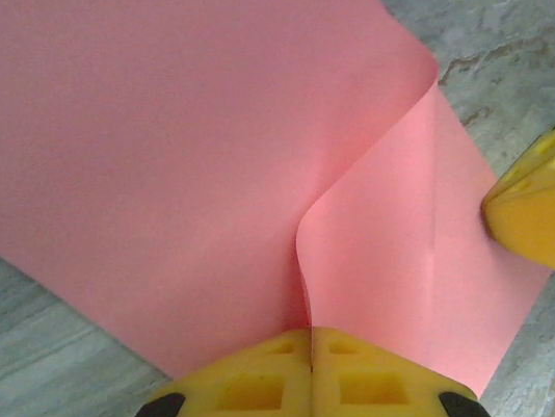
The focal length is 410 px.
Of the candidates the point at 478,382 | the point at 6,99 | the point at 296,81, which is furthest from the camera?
the point at 478,382

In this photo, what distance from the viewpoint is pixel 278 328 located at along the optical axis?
0.10 metres

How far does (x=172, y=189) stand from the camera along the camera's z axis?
0.09 m

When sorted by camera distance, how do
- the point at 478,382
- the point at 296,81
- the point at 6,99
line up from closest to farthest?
the point at 6,99, the point at 296,81, the point at 478,382

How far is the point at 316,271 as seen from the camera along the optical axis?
0.10 m

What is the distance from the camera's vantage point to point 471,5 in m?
0.12

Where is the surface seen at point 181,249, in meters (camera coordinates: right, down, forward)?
(-0.020, 0.008, 0.086)

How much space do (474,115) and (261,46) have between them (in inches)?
2.72

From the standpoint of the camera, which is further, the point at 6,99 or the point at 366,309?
the point at 366,309

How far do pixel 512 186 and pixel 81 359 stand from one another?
0.377 feet

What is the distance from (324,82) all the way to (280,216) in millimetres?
34

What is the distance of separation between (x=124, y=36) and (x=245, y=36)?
2.5 centimetres

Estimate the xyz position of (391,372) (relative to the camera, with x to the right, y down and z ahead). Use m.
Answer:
(0.019, 0.028, 0.069)

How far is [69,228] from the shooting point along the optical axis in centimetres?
7.8

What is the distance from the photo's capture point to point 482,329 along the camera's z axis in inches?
4.91

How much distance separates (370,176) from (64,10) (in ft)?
0.24

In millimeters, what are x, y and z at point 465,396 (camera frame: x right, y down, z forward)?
(28, 28, 60)

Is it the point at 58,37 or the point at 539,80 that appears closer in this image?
the point at 58,37

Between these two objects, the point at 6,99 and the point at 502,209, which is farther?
the point at 502,209

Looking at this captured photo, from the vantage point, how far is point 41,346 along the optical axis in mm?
77

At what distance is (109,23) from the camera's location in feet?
0.26

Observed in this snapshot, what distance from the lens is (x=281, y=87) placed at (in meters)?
0.09
